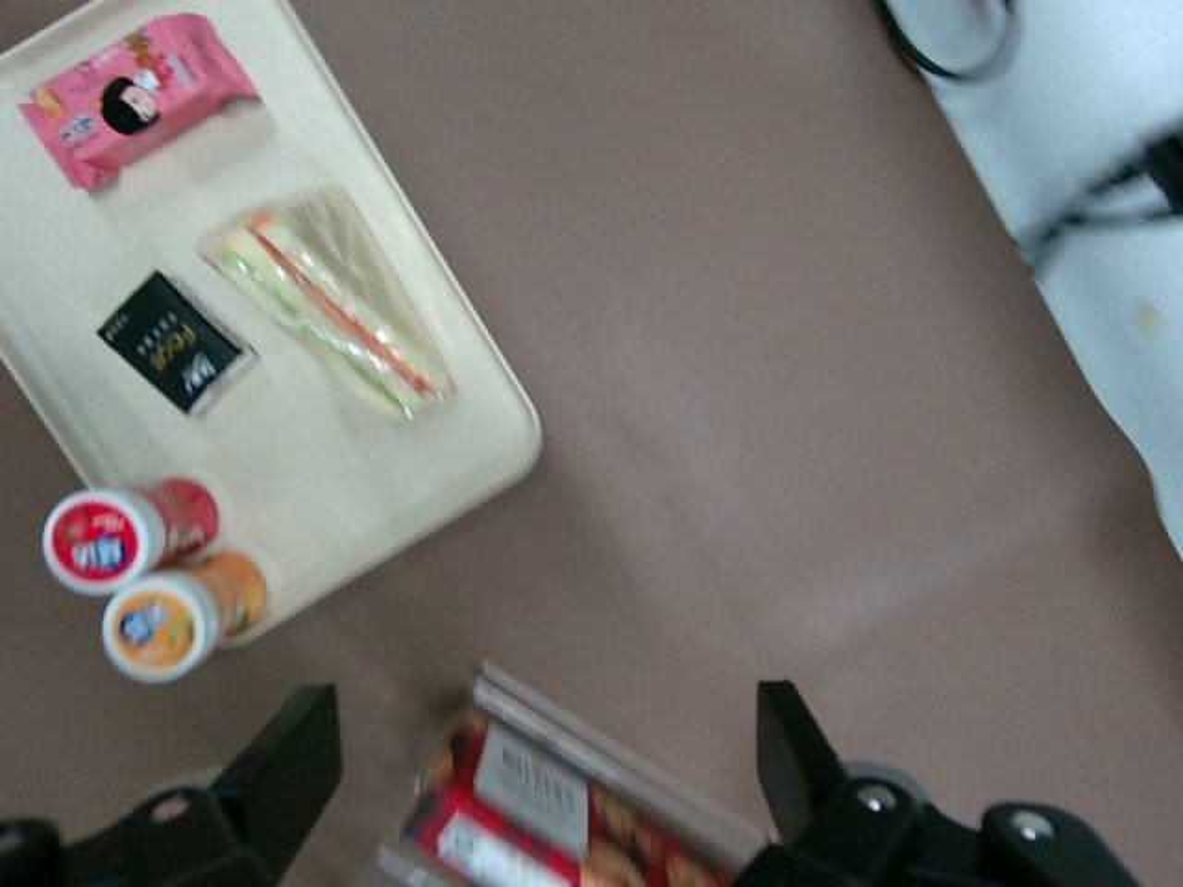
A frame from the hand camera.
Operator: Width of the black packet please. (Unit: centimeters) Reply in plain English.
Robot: It's about 7.3 cm across.
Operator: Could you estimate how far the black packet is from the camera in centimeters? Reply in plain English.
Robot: Somewhere near 42.0 cm.
